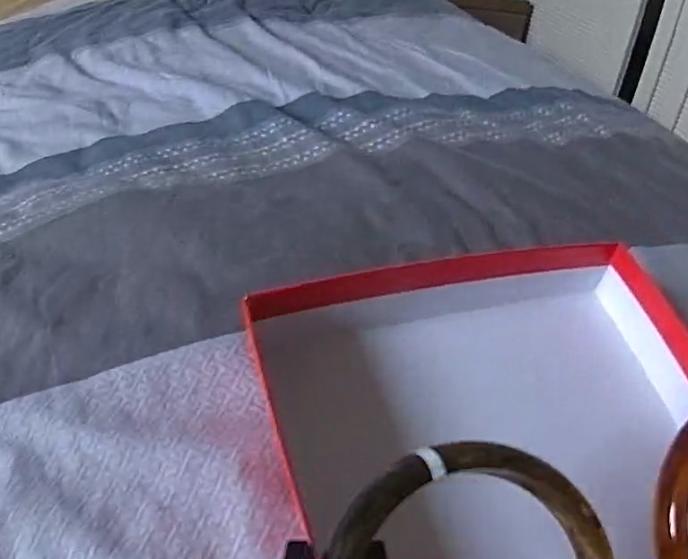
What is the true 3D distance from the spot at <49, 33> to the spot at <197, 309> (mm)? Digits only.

735

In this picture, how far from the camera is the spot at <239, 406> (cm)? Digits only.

23.6

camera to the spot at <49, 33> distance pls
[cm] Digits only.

73.3

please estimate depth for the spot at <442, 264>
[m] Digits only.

0.253

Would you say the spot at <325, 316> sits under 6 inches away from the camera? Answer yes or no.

no

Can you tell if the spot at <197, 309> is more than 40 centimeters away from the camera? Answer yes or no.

no

